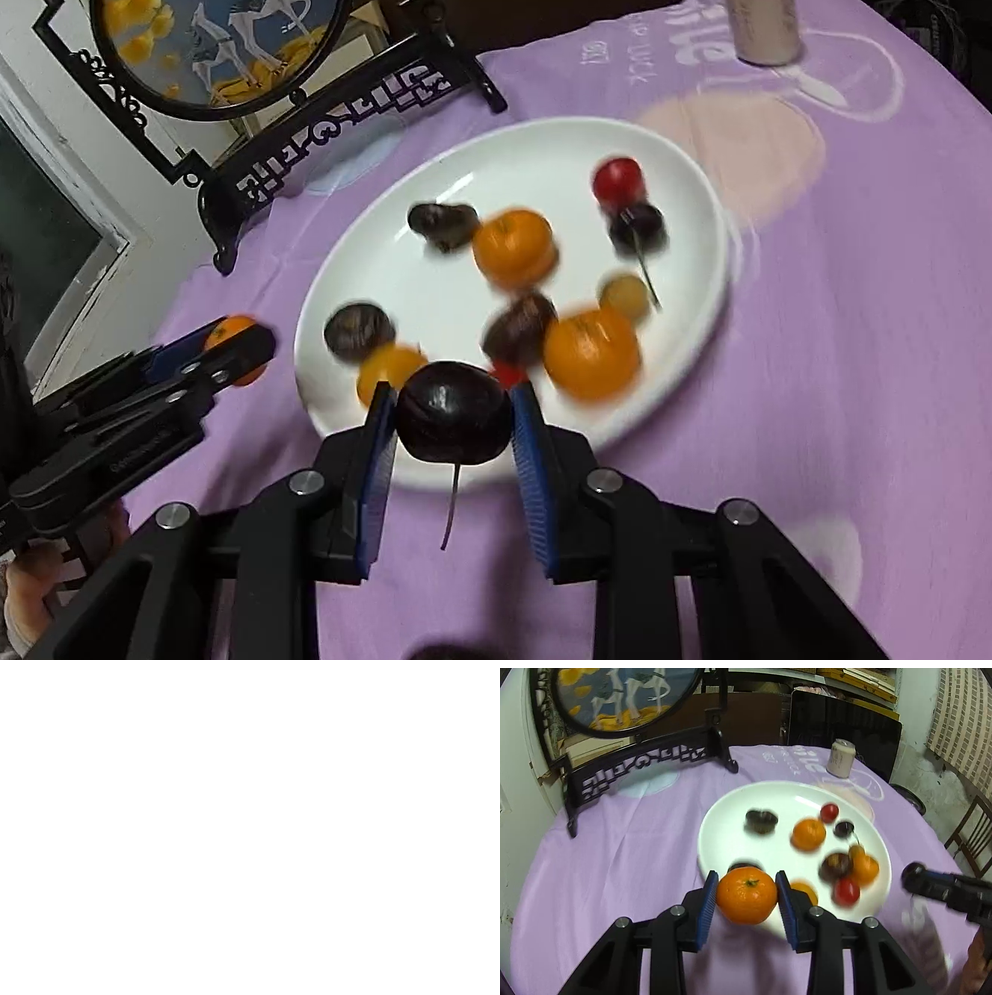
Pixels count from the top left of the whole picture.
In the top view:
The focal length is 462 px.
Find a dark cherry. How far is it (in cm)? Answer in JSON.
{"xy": [455, 413], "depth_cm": 10.8}
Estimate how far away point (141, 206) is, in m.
1.152
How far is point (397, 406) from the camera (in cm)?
11.3
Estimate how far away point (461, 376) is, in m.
0.113
